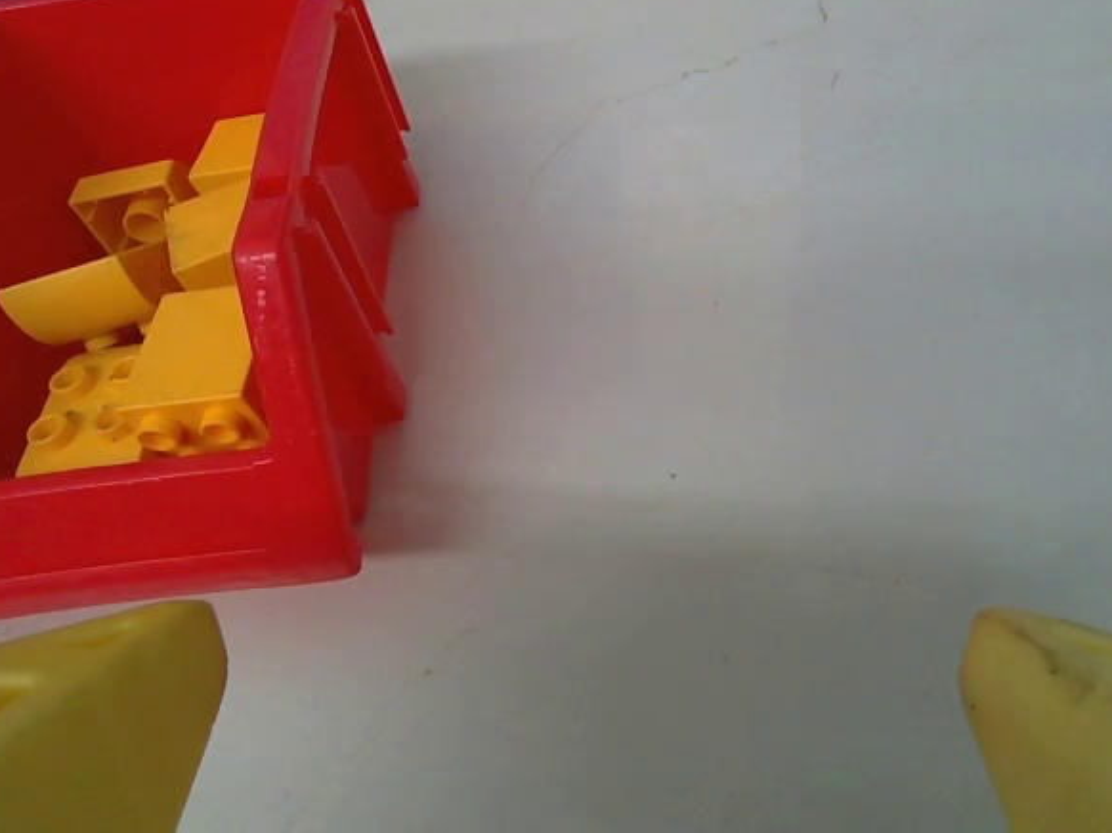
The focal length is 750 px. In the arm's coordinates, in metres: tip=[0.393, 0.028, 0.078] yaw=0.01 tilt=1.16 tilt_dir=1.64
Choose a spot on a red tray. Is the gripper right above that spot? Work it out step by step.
Red tray: pixel (100, 77)
Spot straight below the gripper: (637, 766)
Gap right in the image ≈ -0.161 m
Gap up in the image ≈ 0.189 m
Image right, in the arm's axes = (cos(yaw), sin(yaw)) = (cos(0.01), sin(0.01)) = (1.000, 0.010)
Image up, in the arm's axes = (-sin(yaw), cos(yaw)) = (-0.010, 1.000)
Move = gap right · image right + gap up · image up = -0.161 · (1.000, 0.010) + 0.189 · (-0.010, 1.000) = (-0.163, 0.187) m
Goal = tip + move = (0.393, 0.028) + (-0.163, 0.187) = (0.230, 0.215) m
Length of the move = √((-0.163)² + 0.187²) = 0.248 m
Lined up (within 0.02 m)? 0.248 ≥ 0.02, so no
